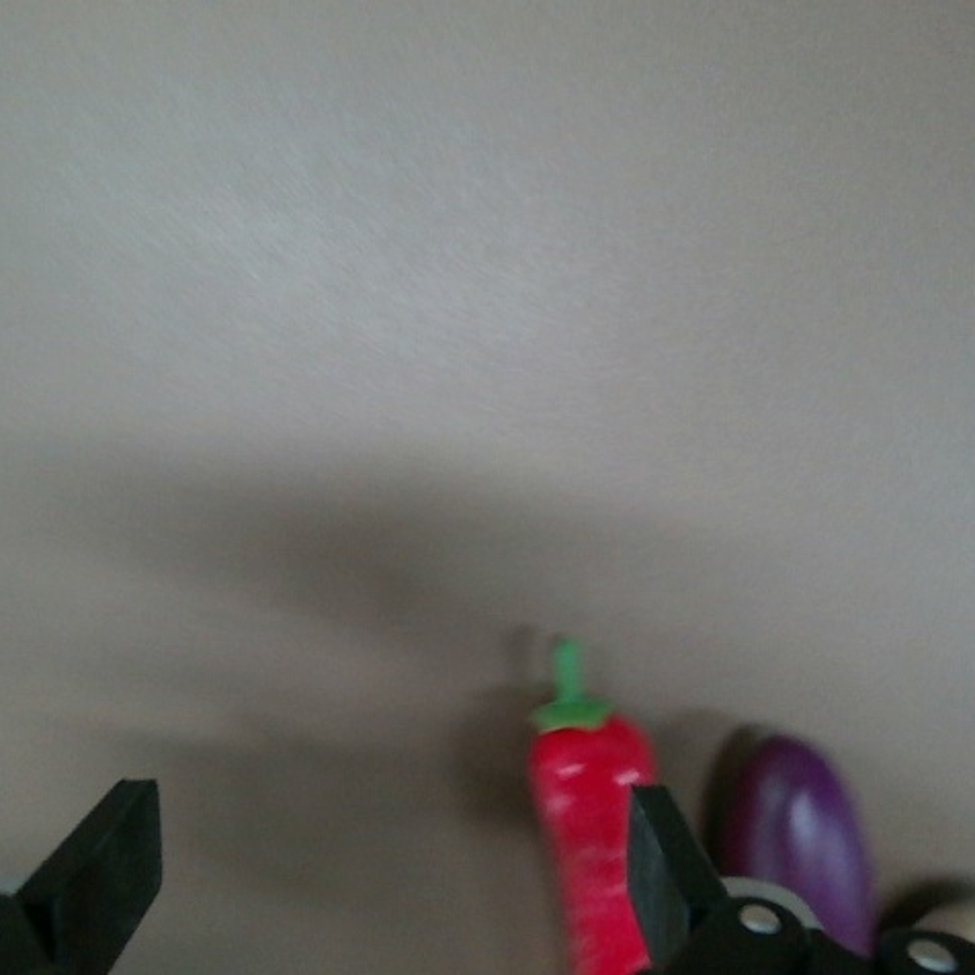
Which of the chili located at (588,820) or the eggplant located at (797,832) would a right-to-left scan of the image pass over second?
the chili
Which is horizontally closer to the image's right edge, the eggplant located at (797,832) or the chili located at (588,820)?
the eggplant
